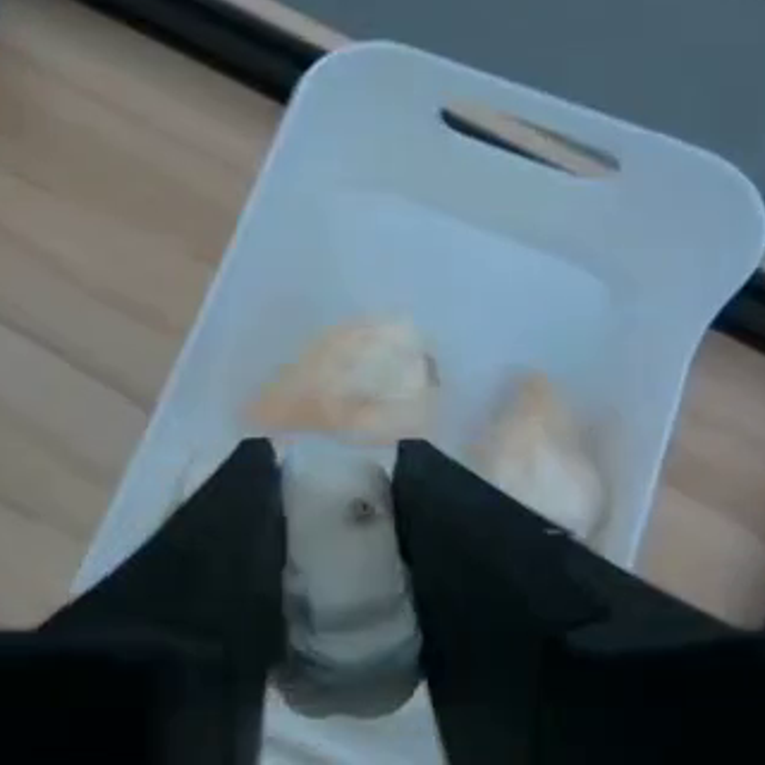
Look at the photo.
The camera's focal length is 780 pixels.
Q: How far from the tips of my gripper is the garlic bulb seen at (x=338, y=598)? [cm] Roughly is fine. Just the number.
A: 2
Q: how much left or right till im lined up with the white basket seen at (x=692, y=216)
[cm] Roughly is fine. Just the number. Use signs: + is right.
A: 11
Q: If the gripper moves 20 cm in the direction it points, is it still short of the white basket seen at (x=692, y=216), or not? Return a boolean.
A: false
